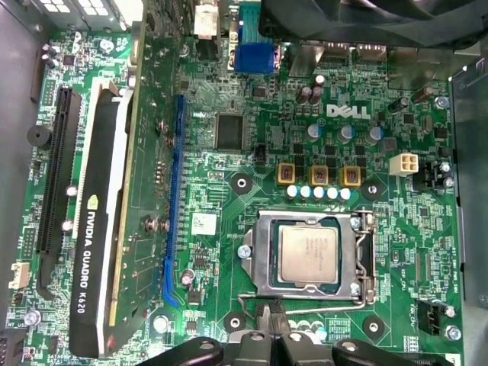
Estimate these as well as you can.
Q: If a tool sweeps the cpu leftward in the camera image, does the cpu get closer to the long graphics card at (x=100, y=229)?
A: yes
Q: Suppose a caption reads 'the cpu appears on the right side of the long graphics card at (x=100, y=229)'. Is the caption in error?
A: no
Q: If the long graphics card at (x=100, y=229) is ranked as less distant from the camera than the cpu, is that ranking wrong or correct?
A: correct
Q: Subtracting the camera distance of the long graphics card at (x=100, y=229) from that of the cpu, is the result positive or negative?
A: positive
